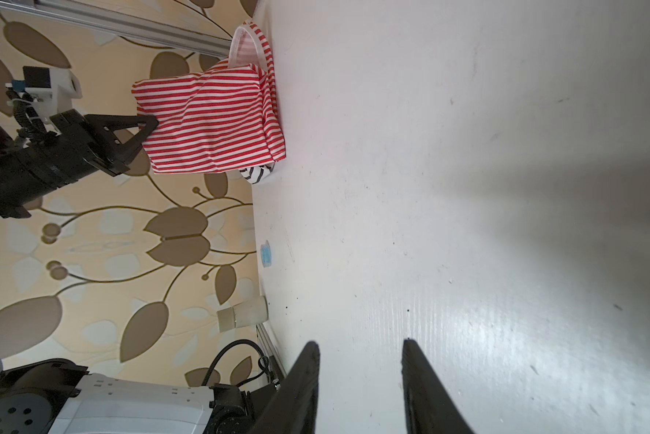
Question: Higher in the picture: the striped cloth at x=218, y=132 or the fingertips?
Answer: The striped cloth at x=218, y=132.

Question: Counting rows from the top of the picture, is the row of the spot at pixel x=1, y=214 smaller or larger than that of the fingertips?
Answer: Smaller.

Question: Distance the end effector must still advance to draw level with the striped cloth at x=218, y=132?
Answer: 379mm.

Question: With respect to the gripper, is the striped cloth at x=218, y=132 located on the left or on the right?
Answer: Left.

